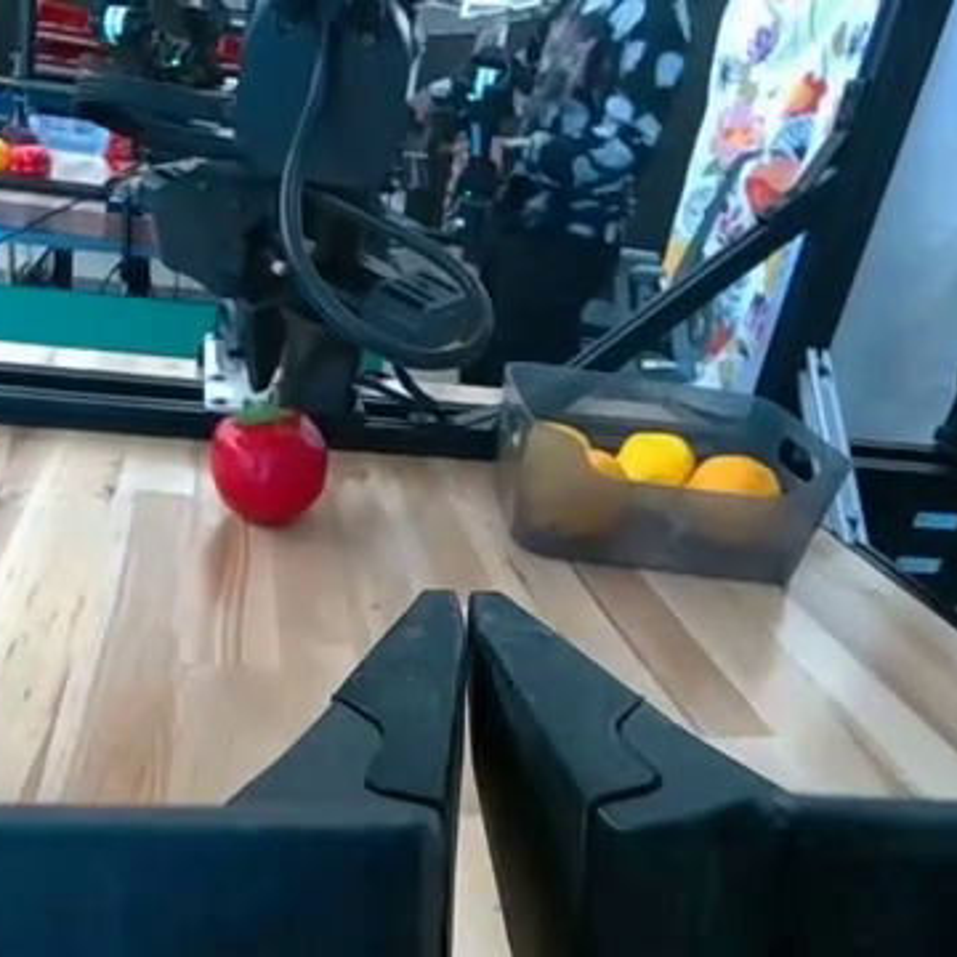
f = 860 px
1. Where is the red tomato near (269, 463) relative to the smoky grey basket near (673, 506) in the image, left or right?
left
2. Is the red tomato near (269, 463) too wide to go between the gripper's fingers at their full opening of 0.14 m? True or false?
false
